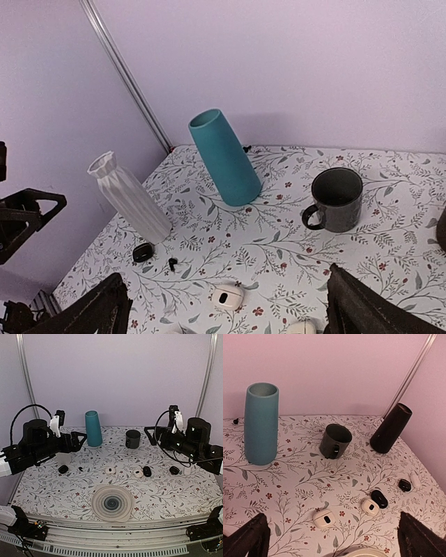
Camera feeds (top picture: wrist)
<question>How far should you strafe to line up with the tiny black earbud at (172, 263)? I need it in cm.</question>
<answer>left: 11.0</answer>
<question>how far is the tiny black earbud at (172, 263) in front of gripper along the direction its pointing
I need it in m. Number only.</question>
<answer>0.279</answer>
